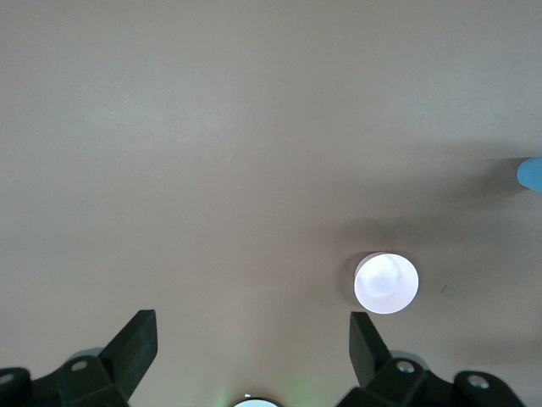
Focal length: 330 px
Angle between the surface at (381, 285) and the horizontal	3°
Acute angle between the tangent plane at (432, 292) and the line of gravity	90°
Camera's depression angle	79°
